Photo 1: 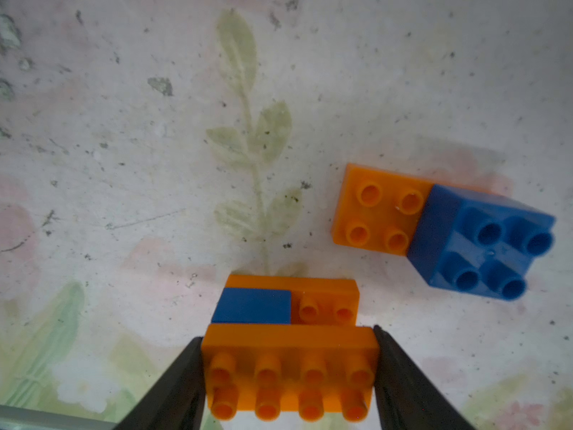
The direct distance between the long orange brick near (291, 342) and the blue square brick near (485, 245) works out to 0.07 metres.
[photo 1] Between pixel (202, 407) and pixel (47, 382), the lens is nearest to pixel (202, 407).
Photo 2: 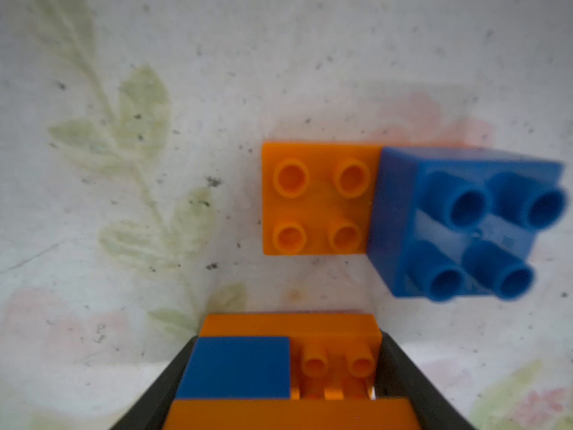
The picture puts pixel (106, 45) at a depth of 0.06 metres.
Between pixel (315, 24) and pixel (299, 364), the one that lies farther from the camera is pixel (299, 364).
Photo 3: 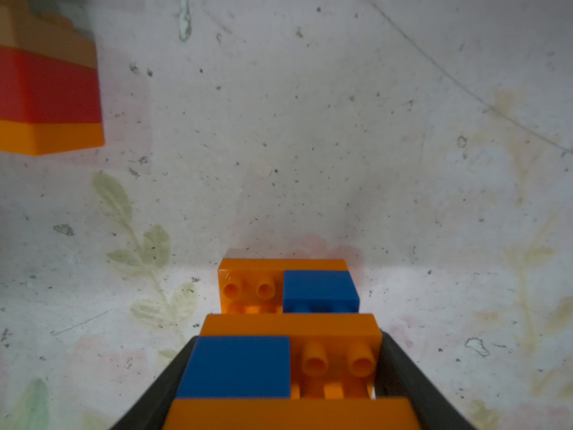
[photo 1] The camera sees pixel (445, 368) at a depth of 0.14 metres.
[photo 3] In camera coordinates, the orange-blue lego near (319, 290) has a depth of 0.10 metres.
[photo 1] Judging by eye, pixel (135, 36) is 0.09 metres from the camera.
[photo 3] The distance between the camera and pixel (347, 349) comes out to 0.08 metres.
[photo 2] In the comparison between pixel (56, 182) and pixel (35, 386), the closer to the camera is pixel (56, 182).
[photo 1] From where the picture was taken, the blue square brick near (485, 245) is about 0.08 metres away.
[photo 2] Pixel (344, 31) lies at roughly 0.06 metres from the camera.
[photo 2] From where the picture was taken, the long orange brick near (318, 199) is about 0.07 metres away.
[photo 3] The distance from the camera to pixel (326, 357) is 0.08 metres.
